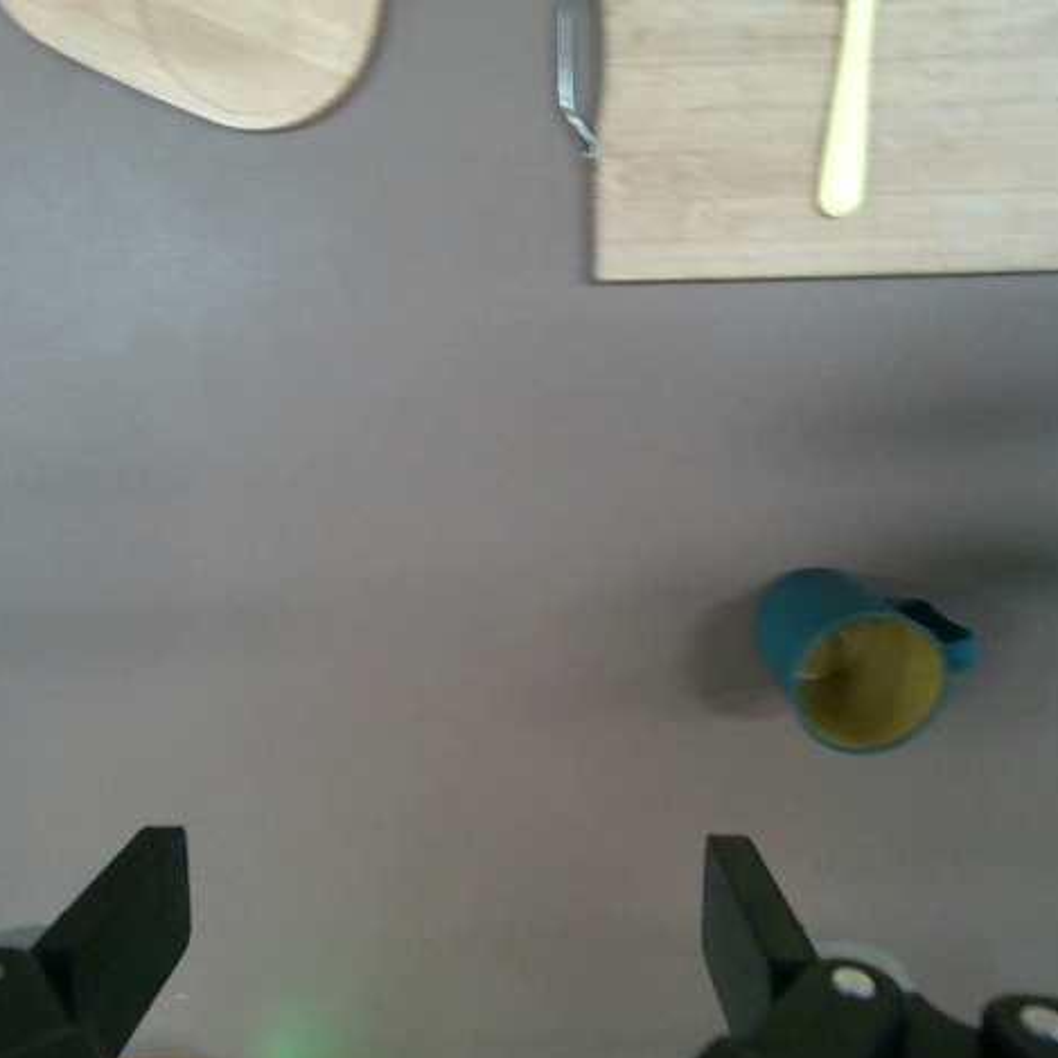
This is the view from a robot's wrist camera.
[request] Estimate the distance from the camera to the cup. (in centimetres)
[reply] 53.2
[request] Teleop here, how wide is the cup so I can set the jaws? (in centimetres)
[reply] 8.1
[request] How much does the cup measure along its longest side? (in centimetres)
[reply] 11.4
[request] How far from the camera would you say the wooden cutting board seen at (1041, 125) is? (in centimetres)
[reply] 46.7
